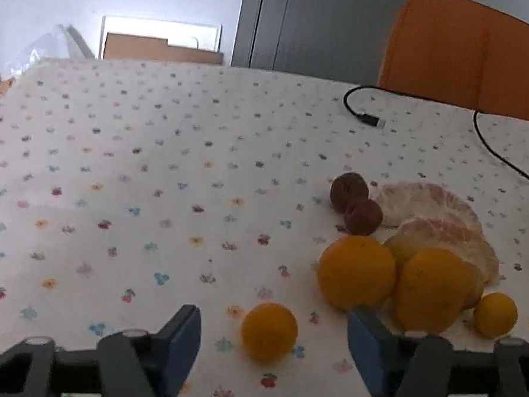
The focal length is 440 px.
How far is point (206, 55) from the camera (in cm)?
158.3
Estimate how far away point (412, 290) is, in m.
0.201
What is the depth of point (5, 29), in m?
1.412
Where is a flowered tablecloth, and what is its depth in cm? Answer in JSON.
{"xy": [93, 194], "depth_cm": 25.1}
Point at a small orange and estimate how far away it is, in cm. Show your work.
Location: (268, 330)
Edge pixels: (244, 352), (292, 313)
Span in the image = sqrt((292 - 244)**2 + (352 - 313)**2) = 62 px
Physical span ~ 2.6 cm
Depth = focal length * physical span / span in the image = 440 * 2.6 / 62 = 18.5 cm
